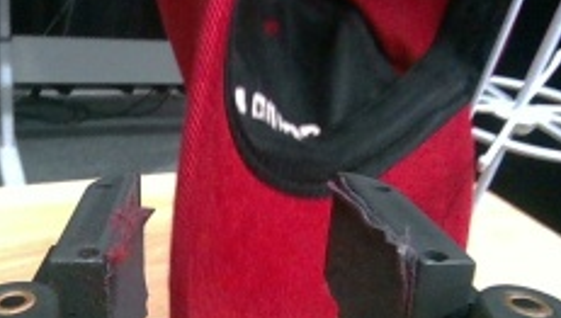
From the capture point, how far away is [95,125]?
6.484 ft

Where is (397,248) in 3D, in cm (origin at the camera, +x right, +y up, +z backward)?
(1.7, -1.4, -8.3)

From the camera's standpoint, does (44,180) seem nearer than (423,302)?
No

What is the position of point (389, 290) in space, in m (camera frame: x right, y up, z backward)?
(0.017, -0.020, -0.084)

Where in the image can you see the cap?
[282, 273]

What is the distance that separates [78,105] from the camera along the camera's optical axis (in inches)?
80.58

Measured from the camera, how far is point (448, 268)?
0.078m

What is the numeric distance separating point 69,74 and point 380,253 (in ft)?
5.704

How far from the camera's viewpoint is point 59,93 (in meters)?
2.062

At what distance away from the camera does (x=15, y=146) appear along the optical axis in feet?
5.311

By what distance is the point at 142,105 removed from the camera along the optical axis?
217.1 cm

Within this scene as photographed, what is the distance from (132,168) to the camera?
174.5 centimetres

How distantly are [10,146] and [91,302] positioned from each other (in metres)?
1.756

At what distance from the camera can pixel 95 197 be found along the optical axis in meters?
0.092

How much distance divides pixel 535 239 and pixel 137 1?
5.377 feet

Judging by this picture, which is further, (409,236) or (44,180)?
(44,180)

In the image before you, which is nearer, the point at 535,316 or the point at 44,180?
the point at 535,316

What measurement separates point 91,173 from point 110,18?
0.597 m
